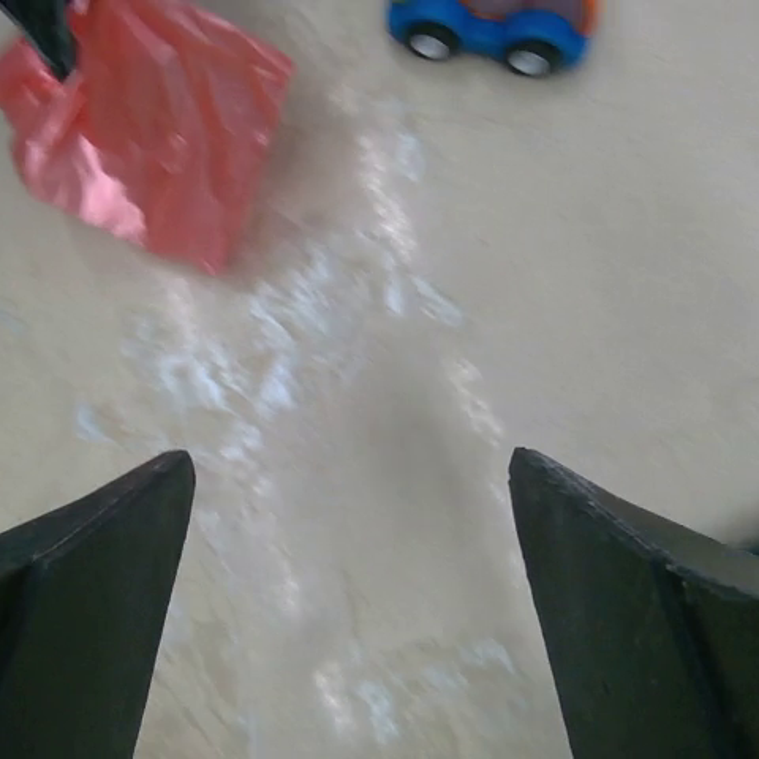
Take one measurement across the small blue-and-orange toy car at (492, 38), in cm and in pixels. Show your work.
True span ≈ 8.9 cm
Opposite edges: (396, 38), (589, 38)
Apparent span = 589 - 396 = 193 px
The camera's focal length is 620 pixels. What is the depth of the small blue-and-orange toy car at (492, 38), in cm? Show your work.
Distance = focal length * true span / apparent span = 620 * 8.9 / 193 = 28.6 cm
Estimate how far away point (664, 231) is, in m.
0.292
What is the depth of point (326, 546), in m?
0.301
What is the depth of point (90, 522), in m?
0.098
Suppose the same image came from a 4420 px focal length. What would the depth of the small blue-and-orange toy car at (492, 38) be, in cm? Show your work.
Distance = focal length * true span / apparent span = 4420 * 8.9 / 193 = 203.8 cm
